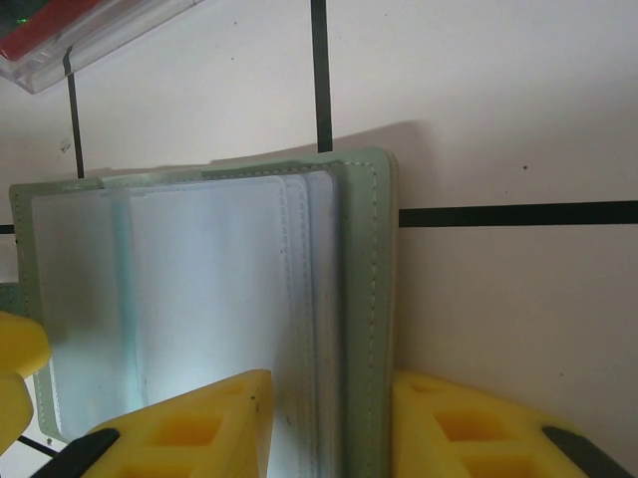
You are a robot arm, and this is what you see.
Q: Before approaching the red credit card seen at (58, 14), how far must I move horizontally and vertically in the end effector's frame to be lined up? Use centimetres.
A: The alignment correction needed for the red credit card seen at (58, 14) in gripper coordinates is 8.0 cm to the left and 8.2 cm up.
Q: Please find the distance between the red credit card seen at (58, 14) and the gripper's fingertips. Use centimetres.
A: Right now, the red credit card seen at (58, 14) is 13.3 cm from the gripper tips.
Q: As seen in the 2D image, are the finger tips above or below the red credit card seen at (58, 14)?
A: The finger tips appear below the red credit card seen at (58, 14) in the 2D image.
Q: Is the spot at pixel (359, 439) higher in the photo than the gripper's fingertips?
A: No.
